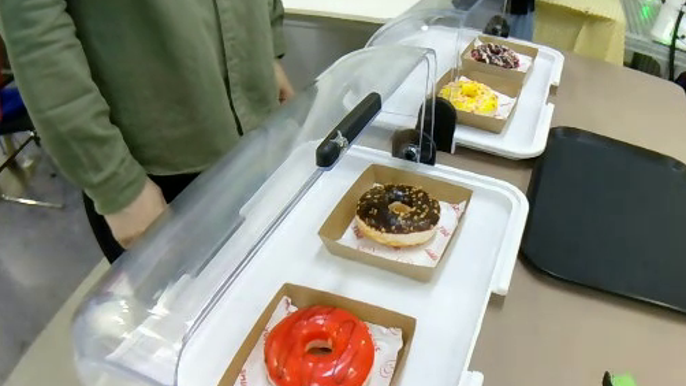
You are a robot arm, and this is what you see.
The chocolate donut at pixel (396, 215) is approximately 0.094 m in width.
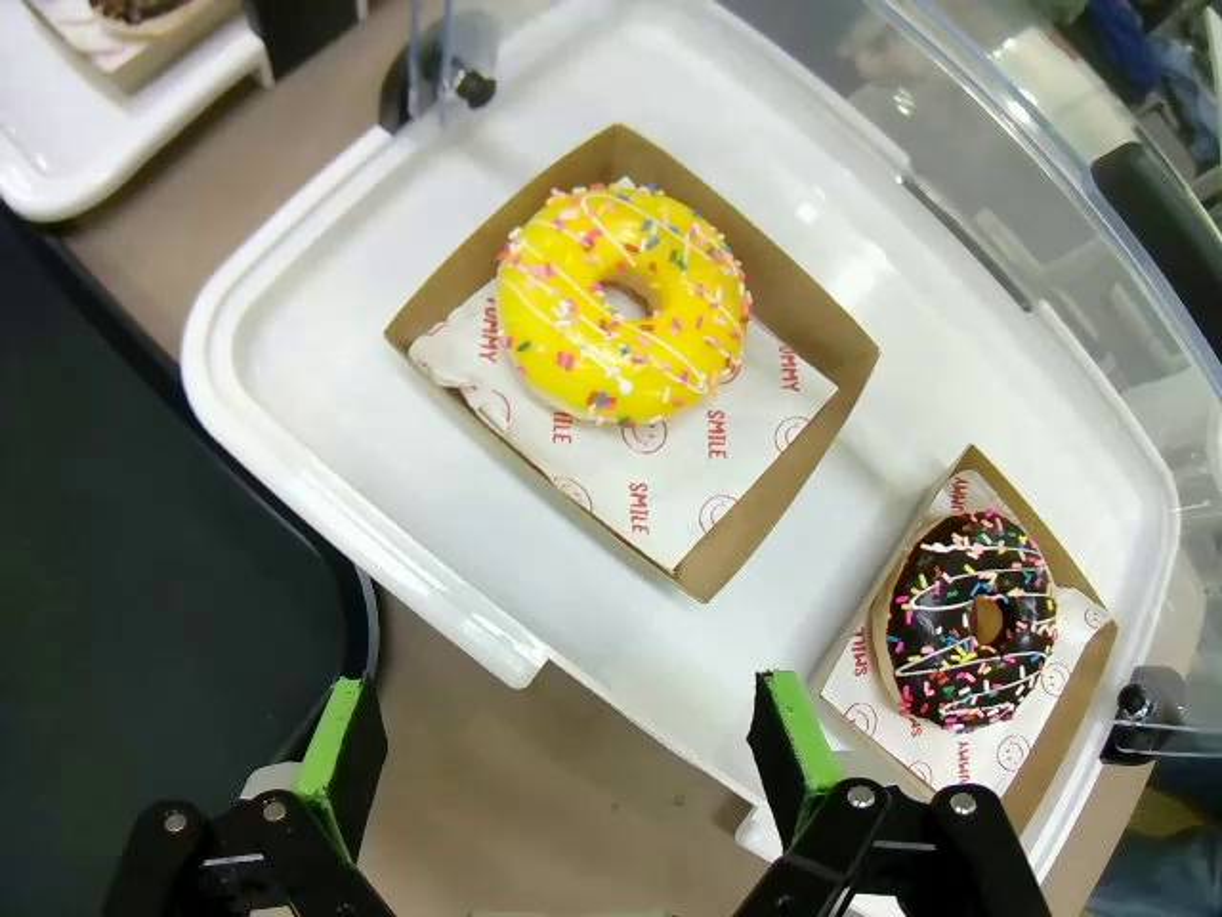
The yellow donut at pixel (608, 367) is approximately 0.087 m in width.
